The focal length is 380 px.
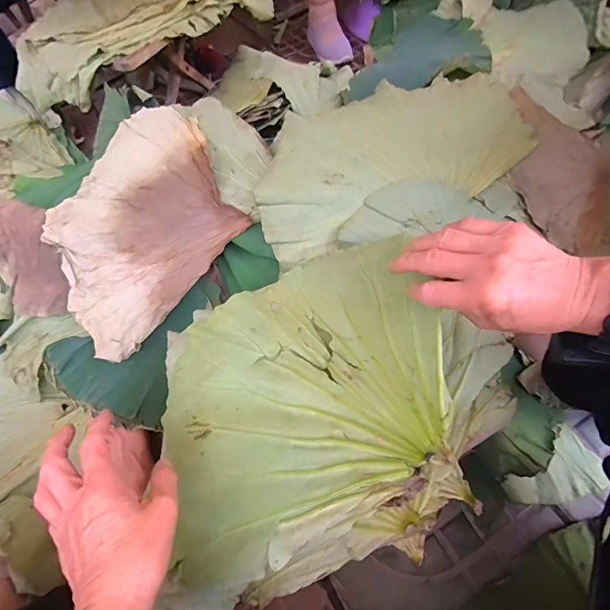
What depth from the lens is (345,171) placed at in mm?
632

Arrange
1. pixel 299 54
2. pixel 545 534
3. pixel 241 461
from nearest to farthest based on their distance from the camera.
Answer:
pixel 241 461 < pixel 545 534 < pixel 299 54

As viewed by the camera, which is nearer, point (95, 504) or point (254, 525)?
point (95, 504)

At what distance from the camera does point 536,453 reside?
0.537m

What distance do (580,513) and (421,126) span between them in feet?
2.154

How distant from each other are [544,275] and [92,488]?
0.355 m

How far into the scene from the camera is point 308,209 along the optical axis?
617 mm

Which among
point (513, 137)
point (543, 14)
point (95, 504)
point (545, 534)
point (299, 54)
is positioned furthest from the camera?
point (299, 54)

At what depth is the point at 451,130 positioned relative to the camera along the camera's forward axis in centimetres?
67.4

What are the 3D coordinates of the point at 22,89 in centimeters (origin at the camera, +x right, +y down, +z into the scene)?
(-61.9, -47.2, 82.6)

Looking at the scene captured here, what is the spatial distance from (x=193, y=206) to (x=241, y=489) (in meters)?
0.486

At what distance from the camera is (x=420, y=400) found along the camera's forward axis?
1.033 feet

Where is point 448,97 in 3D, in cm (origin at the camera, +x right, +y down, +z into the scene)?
(27.8, -40.1, 72.9)

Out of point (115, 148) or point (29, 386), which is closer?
point (29, 386)

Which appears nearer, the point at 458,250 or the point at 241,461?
the point at 458,250

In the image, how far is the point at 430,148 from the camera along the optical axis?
0.665m

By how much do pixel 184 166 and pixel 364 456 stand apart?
575 millimetres

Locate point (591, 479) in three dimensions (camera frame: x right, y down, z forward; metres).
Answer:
(0.401, 0.244, 0.527)

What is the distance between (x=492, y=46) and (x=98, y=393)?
4.167 feet

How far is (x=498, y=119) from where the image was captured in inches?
27.14

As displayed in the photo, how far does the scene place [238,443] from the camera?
1.178ft

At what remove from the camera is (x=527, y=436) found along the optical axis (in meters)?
0.549

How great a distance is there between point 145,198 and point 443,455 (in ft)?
1.971
